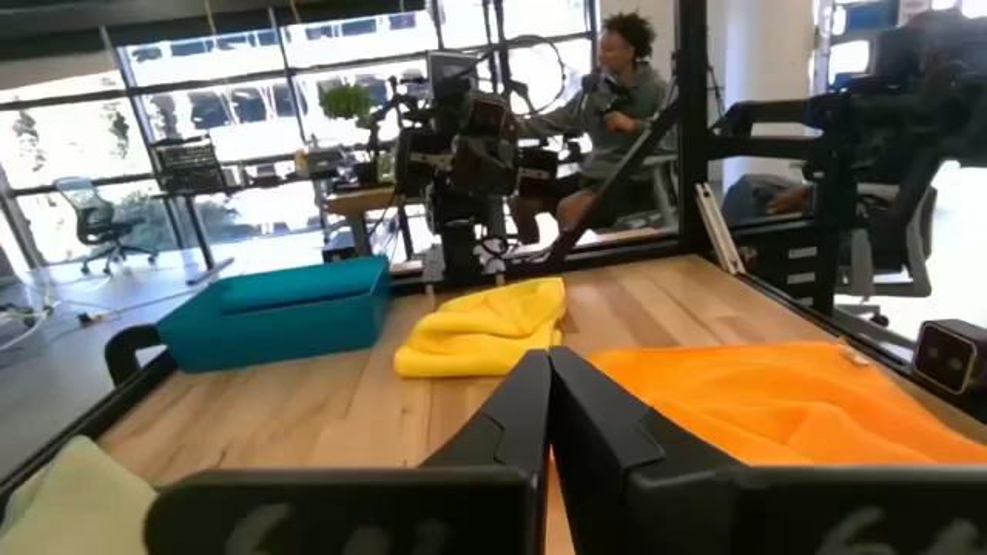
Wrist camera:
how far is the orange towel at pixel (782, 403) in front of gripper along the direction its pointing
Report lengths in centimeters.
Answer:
21.9 cm or so.
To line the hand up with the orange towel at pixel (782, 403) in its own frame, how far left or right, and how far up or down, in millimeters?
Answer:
To center the orange towel at pixel (782, 403) on the tool axis, the gripper moves 200 mm right and 154 mm down.
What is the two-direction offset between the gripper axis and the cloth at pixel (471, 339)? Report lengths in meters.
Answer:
The alignment correction needed for the cloth at pixel (471, 339) in gripper coordinates is 0.040 m left and 0.183 m down.
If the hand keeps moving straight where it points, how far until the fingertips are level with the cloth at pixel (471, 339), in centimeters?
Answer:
About 38.3 cm along the axis.
